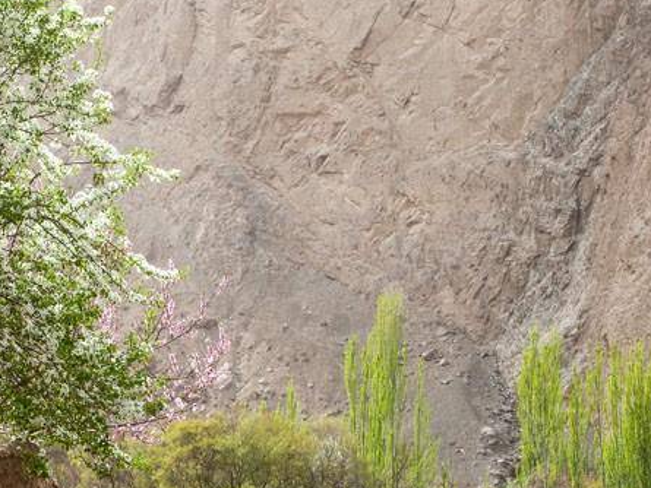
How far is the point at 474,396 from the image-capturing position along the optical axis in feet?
228

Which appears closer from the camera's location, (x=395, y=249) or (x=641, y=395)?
(x=641, y=395)

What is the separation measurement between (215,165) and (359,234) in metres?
10.1

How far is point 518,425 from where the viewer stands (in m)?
68.9

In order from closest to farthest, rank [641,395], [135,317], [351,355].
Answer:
[641,395]
[351,355]
[135,317]

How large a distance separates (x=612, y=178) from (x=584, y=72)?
811cm

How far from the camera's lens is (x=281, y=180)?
7746cm

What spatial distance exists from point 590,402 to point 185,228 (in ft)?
96.3

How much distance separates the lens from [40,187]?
15.4 metres

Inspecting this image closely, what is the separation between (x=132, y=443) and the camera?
47.8 m

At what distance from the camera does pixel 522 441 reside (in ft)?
185

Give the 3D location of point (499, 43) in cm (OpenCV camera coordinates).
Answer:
(1013, -1187, 7585)

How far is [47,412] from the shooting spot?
1259cm

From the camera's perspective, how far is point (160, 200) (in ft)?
258

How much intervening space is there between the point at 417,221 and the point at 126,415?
2428 inches

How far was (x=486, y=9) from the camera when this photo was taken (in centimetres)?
7653

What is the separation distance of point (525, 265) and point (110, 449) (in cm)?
6101

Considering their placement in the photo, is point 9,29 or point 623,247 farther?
point 623,247

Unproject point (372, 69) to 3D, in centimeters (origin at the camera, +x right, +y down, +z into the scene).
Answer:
(279, -1075, 7792)

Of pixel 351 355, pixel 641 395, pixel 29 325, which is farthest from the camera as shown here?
pixel 351 355

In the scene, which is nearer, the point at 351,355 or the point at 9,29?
the point at 9,29

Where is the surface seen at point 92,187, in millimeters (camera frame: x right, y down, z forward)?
(-2978, -726, 15798)

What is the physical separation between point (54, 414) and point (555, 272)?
60.8m
